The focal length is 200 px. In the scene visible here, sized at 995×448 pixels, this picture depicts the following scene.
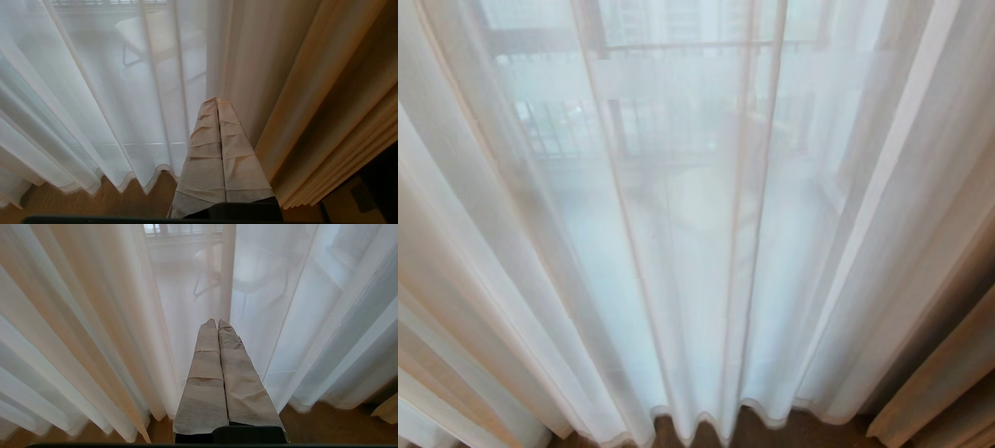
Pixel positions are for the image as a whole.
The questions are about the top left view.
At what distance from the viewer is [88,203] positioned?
3.521 feet

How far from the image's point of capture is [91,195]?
1102 millimetres

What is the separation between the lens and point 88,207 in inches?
41.87
